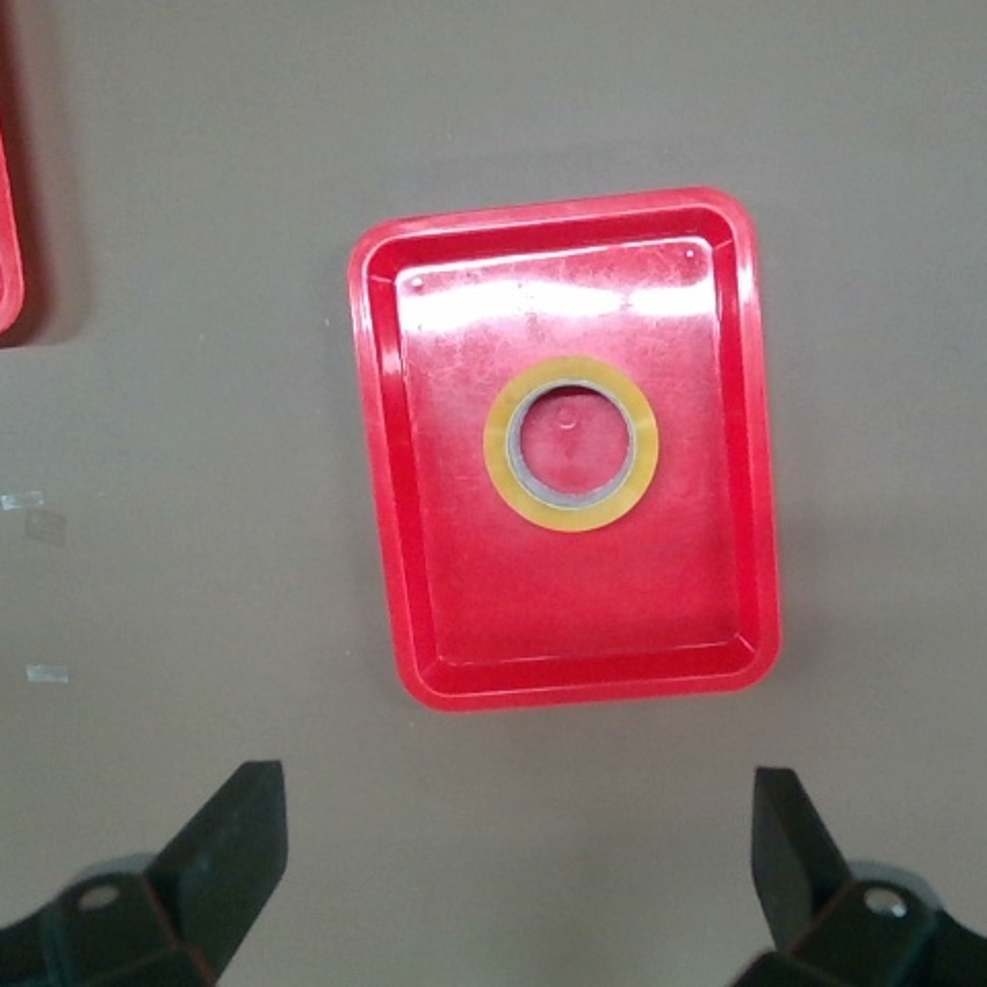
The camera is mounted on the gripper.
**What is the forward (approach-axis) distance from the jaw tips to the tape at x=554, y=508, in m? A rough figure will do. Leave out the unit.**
0.35

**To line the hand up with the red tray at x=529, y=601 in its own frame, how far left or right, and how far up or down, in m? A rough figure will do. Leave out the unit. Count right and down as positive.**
[-0.02, 0.06]

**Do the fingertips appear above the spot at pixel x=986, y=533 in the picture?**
no

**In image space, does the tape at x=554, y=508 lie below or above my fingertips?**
above

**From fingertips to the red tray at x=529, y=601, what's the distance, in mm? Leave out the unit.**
409

